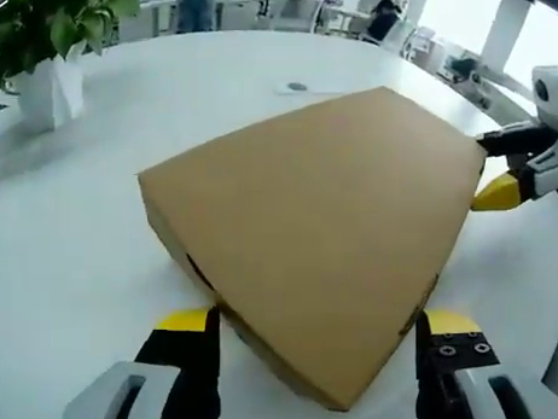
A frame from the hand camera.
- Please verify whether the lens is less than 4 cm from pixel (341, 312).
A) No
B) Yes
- A
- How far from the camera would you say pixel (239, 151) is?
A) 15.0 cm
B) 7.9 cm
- A
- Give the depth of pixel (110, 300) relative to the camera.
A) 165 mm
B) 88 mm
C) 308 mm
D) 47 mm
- A
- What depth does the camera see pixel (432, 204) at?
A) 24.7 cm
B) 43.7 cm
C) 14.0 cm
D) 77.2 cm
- C
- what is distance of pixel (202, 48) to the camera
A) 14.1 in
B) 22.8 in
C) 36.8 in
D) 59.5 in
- B
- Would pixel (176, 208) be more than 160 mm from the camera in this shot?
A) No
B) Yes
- A
